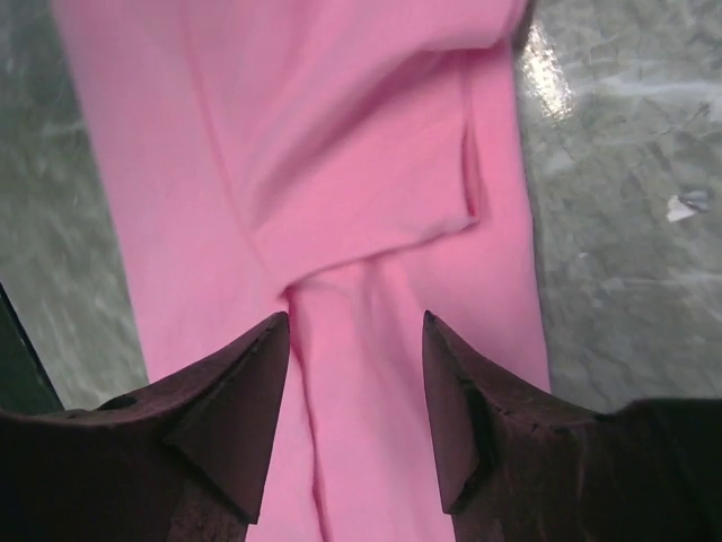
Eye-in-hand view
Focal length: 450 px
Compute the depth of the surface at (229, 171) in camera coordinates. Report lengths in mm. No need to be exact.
236 mm.
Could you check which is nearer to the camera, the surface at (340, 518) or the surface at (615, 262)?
The surface at (615, 262).
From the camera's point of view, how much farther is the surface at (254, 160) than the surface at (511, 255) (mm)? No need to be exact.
33 mm.
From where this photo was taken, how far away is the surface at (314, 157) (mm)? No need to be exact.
204 mm.
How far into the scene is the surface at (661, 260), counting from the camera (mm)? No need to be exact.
170 mm.
